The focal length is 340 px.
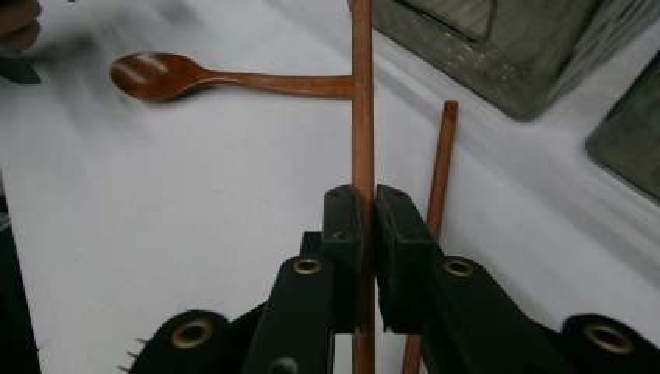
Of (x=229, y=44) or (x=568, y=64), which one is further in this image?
(x=229, y=44)

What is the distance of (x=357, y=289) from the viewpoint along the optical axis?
0.072m

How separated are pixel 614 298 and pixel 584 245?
0.022 metres

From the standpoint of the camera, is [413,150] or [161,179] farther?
[161,179]

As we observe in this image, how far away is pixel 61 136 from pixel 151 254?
5.50 inches

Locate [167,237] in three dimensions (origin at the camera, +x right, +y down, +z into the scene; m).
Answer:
(-0.089, 0.028, 0.185)

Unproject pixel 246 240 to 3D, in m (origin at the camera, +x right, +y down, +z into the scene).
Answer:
(-0.043, 0.028, 0.173)

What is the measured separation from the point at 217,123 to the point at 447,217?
0.151m

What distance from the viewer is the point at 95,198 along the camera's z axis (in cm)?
20.9

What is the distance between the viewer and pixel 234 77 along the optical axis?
0.219 metres

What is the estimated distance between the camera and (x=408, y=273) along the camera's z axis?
0.071 meters

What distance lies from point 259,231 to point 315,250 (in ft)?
0.323

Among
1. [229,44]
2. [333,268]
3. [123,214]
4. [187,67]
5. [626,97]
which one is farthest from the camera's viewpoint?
[229,44]

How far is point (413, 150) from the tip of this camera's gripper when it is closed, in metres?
0.078

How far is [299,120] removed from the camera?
8.02 inches

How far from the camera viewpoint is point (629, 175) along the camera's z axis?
0.142m

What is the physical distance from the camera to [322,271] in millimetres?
65

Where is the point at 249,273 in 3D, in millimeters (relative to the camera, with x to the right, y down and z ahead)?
(-39, 42, 164)

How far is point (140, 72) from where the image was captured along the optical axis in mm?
231

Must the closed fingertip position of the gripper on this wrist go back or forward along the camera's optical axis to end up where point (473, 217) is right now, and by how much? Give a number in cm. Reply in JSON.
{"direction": "forward", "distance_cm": 4.3}

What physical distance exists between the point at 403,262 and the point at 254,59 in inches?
8.30

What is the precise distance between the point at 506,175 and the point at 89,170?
0.822 feet

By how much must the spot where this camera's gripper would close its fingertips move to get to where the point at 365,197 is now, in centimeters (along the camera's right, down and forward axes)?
(0.1, -0.4, -1.8)

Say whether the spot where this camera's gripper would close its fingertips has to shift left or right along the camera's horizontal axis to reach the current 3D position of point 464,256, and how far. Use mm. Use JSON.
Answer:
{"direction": "right", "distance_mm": 50}

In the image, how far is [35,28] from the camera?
264 millimetres

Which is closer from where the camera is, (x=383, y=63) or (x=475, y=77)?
(x=475, y=77)

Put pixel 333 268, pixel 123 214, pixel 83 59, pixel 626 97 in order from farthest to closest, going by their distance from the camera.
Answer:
pixel 83 59
pixel 123 214
pixel 626 97
pixel 333 268
